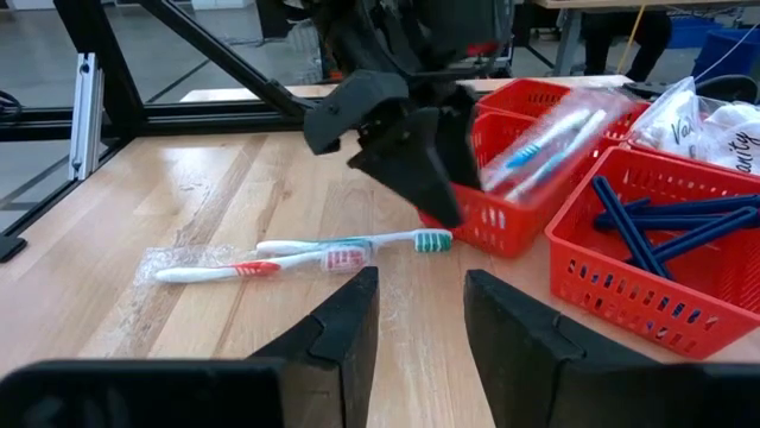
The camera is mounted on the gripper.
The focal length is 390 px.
**am i left of the toothbrush seen at [341, 259]
Answer yes or no.**
No

**Work out how far the toothbrush seen at [341, 259] is from the camera's viewpoint. Measure in millimeters. No need to be exact. Say it as you would aloud.**
Two hundred ninety-nine millimetres

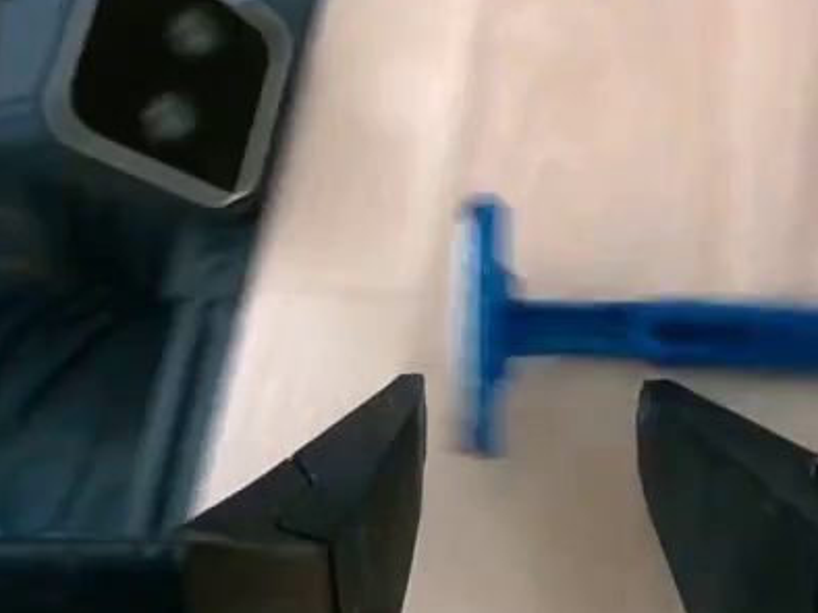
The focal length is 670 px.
**am i left of the blue stick
Answer yes or no.**
Yes

**Work out how far the blue stick is from the camera's viewpoint. Measure in millimeters. No need to be exact. Say it as you would aloud.**
One hundred four millimetres

